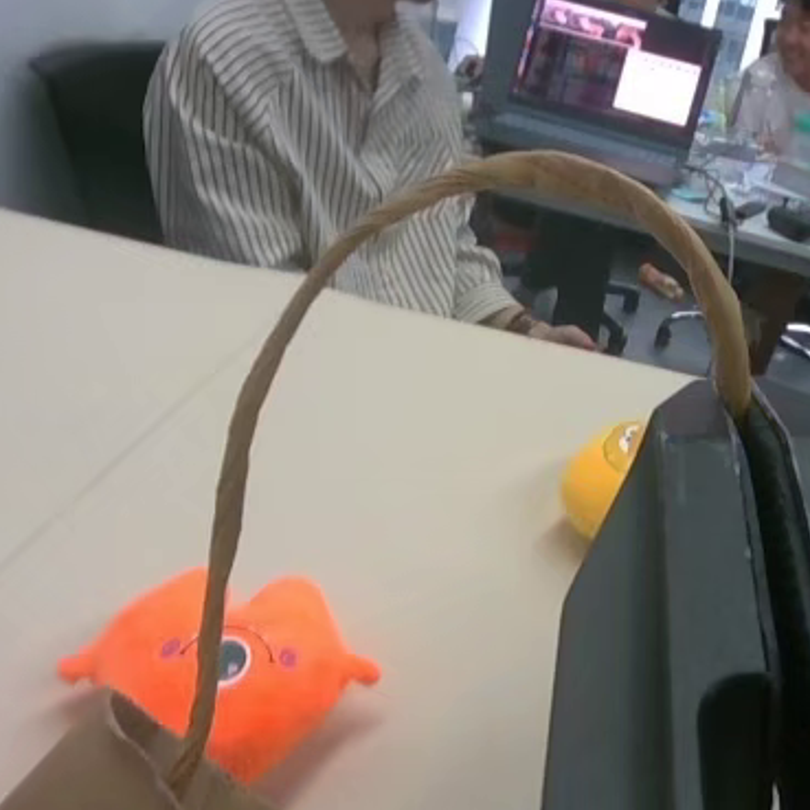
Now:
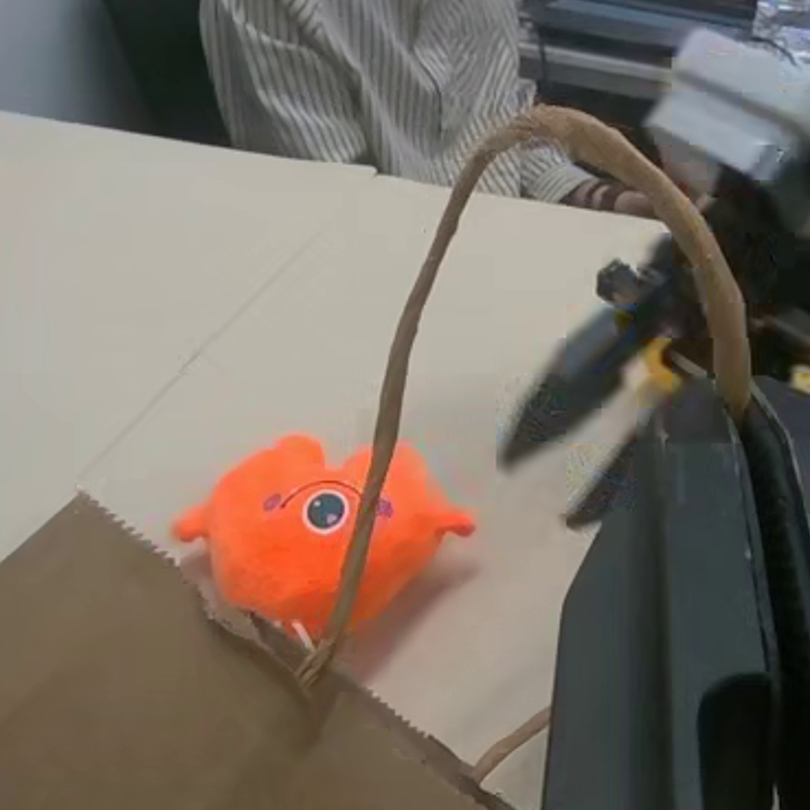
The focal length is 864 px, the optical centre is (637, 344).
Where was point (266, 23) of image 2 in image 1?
[213, 120]
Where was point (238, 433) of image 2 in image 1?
[140, 561]
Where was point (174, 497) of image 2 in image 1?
[65, 632]
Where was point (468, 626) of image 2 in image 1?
[365, 784]
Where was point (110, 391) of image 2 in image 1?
[7, 510]
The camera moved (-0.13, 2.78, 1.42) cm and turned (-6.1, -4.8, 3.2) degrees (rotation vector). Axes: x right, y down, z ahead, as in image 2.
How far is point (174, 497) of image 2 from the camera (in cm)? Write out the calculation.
Match in image 1: (65, 632)
Lens distortion: too large to triangulate
Estimated depth ≈ 38.0 cm
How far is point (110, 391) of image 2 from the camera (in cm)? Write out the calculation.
Match in image 1: (7, 510)
Lens distortion: too large to triangulate
Estimated depth ≈ 44.0 cm
